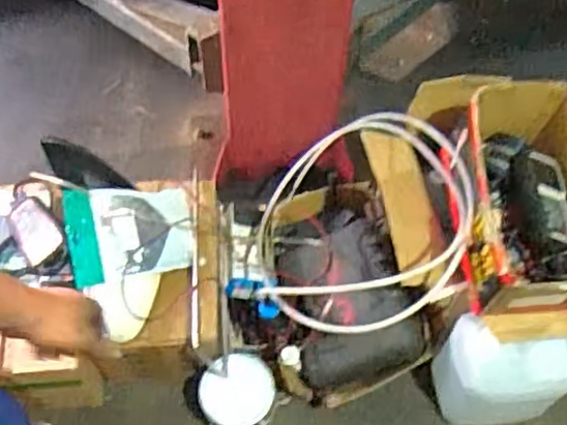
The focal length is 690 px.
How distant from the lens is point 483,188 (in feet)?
4.035

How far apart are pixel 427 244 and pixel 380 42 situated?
1.090 metres

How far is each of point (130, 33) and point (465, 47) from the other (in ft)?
3.863

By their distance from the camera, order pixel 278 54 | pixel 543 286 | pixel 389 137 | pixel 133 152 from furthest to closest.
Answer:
1. pixel 133 152
2. pixel 278 54
3. pixel 389 137
4. pixel 543 286

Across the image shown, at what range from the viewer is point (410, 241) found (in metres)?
1.409

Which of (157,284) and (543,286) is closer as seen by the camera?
(543,286)

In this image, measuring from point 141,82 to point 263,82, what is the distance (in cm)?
47.1

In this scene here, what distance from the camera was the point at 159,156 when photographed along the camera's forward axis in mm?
2138

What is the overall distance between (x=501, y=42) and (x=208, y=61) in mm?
1164

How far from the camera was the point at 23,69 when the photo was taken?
2325 mm

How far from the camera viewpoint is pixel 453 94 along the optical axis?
144.0 centimetres

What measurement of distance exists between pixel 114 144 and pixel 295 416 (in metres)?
1.103

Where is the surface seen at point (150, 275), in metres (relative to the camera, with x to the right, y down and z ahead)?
(-0.267, 0.126, 1.370)

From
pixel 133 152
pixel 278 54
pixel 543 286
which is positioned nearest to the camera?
pixel 543 286

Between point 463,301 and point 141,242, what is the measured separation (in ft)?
2.213

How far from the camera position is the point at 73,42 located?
88.57 inches

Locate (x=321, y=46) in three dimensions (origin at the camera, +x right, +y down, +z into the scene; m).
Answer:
(0.095, -0.421, 1.749)

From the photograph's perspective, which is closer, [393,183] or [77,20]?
[393,183]

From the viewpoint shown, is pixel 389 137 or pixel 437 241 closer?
pixel 437 241

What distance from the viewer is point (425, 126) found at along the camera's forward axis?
146.3cm

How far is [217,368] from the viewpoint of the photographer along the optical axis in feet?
4.704

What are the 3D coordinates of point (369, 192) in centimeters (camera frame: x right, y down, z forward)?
(21.1, -4.8, 169.7)

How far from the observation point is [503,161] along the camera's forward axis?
1.340 metres
